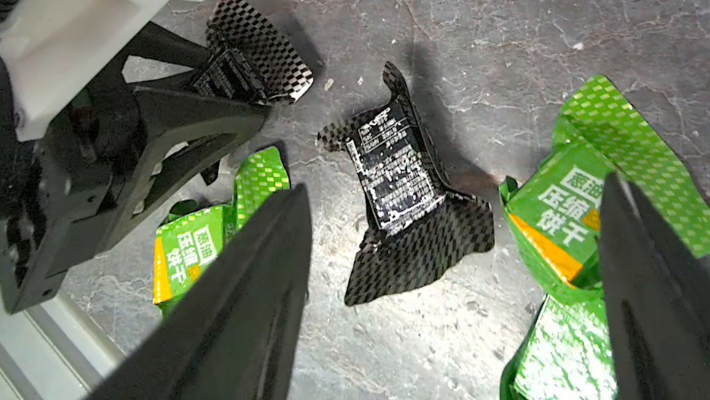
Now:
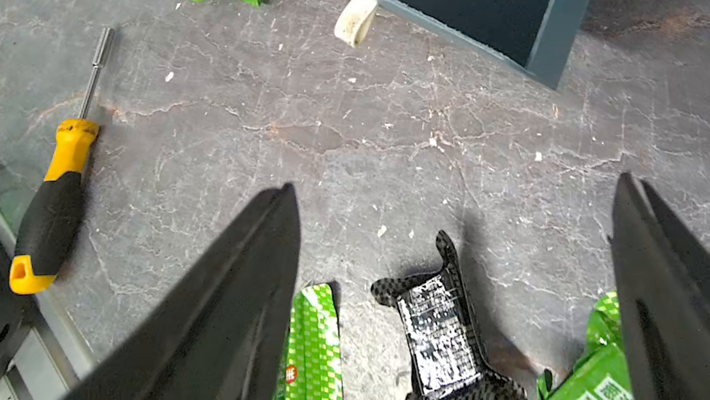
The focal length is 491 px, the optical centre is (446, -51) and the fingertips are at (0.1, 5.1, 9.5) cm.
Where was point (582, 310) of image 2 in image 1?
[546, 118]
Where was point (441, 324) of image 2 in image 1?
[394, 155]
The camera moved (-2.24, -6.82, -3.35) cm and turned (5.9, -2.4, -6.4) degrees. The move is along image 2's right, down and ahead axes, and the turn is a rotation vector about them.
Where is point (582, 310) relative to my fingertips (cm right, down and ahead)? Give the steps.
In image 1: (546, 118)
Lens distortion: small, but non-square pixels can throw off triangulation
Depth by eye ≈ 24.0 cm
Right of the camera ≈ 6.7 cm
Down from the camera ≈ 16.5 cm
From the fingertips = (right, down, depth) − fingertips = (6.7, 16.5, 24.0) − (0.1, 5.1, 9.5) = (6.6, 11.4, 14.5) cm
If I closed now, would that point be between the fingertips? no
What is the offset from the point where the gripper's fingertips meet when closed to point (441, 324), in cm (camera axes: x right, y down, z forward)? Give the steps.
In image 1: (394, 155)
Lens distortion: small, but non-square pixels can throw off triangulation
Depth by eye ≈ 24.3 cm
Right of the camera ≈ -0.2 cm
Down from the camera ≈ 17.3 cm
From the fingertips = (right, down, depth) − fingertips = (-0.2, 17.3, 24.3) − (0.1, 5.1, 9.5) = (-0.3, 12.2, 14.8) cm
If I closed now, would that point be between the fingertips? no
